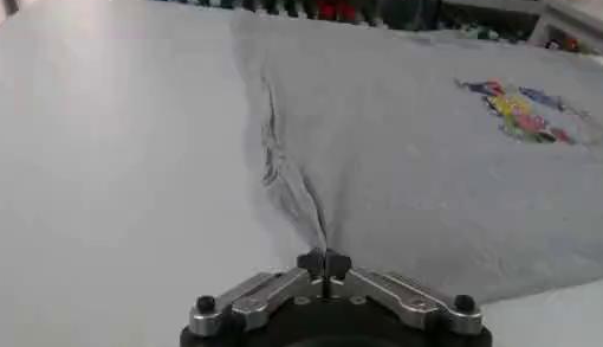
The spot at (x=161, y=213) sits 9.4 in from the camera.
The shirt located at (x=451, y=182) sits 11.4 in from the camera.
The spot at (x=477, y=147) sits 13.2 in from the camera.
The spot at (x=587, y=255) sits 9.9 in from the camera.
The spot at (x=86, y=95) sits 12.8 in from the camera.
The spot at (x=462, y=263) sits 9.0 in from the camera.
